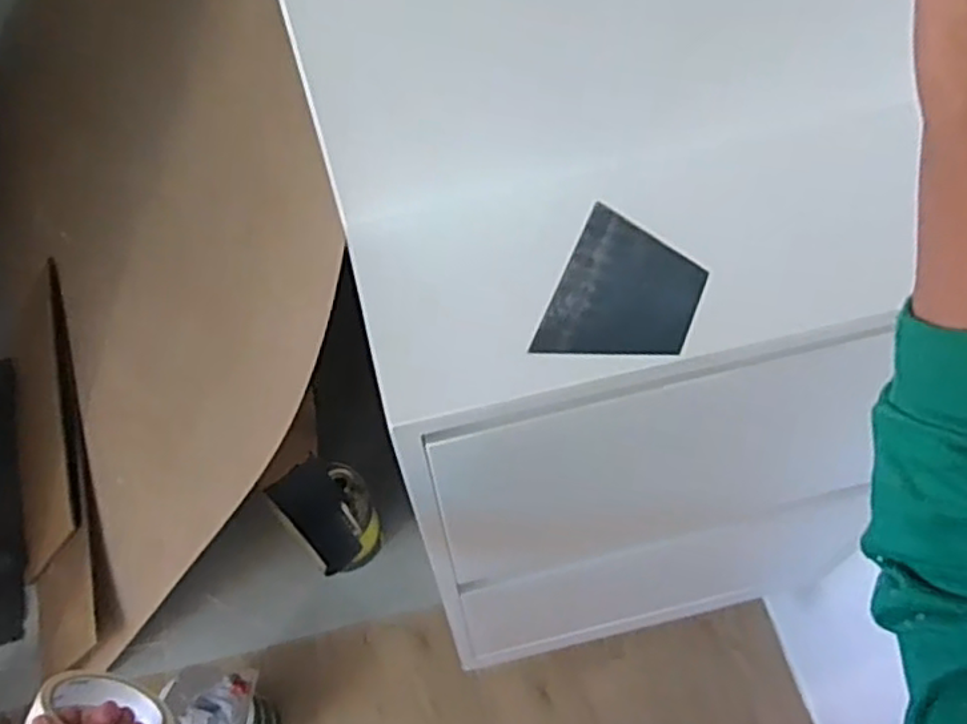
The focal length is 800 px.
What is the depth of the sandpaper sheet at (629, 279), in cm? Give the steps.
Edge pixels: (602, 203), (533, 354)
Real size ≈ 12.2 cm
Apparent size = √((602 - 533)² + (354 - 203)²) = 166 px
Distance = focal length · real size / apparent size = 800 · 12.2 / 166 = 58.8 cm
